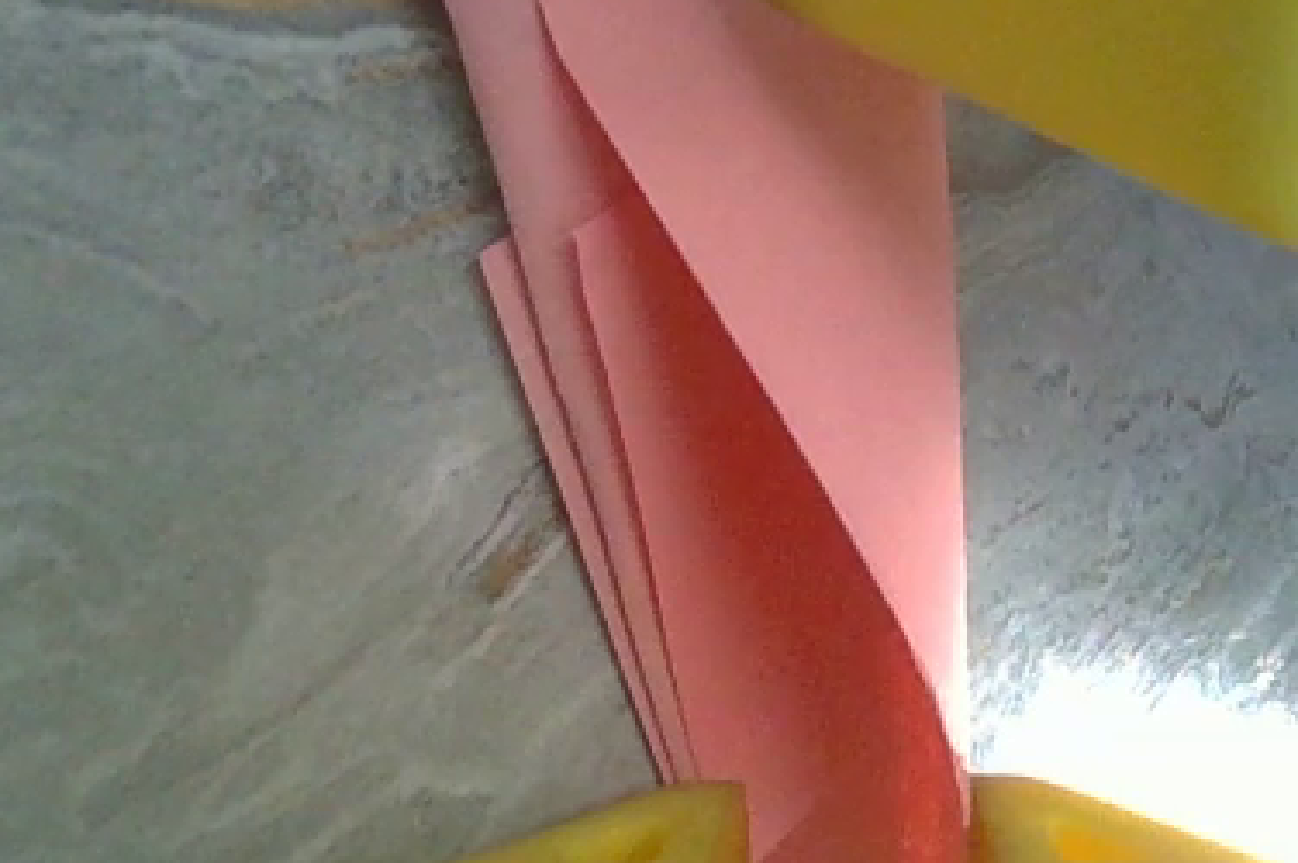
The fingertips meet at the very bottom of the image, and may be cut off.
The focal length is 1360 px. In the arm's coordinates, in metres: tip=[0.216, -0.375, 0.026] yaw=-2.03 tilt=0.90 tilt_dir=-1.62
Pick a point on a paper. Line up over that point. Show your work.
Paper: at (747, 205)
Spot straight below the gripper: (757, 812)
Error right in the image ~ -0.002 m
Error up in the image ~ 0.044 m
Image right, in the arm's axes = (cos(yaw), sin(yaw)) = (cos(-2.03), sin(-2.03)) = (-0.443, -0.896)
Image up, in the arm's axes = (-sin(yaw), cos(yaw)) = (0.896, -0.443)
Move = error right * image right + error up * image up = -0.002 * (-0.443, -0.896) + 0.044 * (0.896, -0.443) = (0.040, -0.018) m
Goal = tip + move = (0.216, -0.375) + (0.040, -0.018) = (0.256, -0.393) m
Length of the move = sqrt(0.040**2 + (-0.018)**2) = 0.044 m
Already lined up (within 0.02 m)? 0.044 >= 0.02, so no
